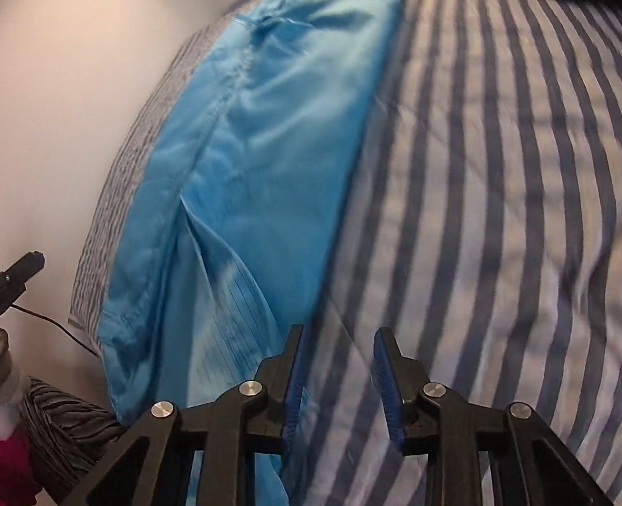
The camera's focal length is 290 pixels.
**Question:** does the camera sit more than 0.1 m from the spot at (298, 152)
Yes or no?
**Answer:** yes

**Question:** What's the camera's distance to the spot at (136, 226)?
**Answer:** The camera is 27.4 cm from the spot at (136, 226).

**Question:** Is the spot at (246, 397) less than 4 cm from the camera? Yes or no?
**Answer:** no

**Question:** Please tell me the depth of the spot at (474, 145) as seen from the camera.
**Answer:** The camera is 13.2 cm from the spot at (474, 145).

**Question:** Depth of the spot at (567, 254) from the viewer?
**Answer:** About 9.4 cm.

